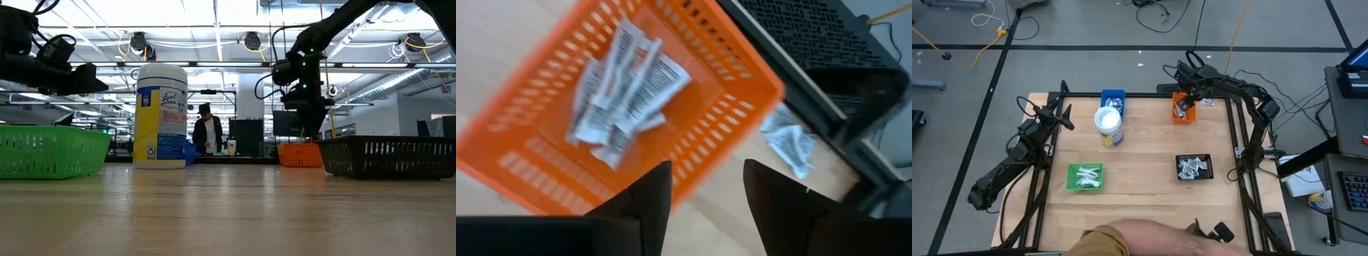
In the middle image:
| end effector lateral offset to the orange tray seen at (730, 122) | 2 centimeters right |
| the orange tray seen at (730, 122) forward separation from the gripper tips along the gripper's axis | 5 centimeters |
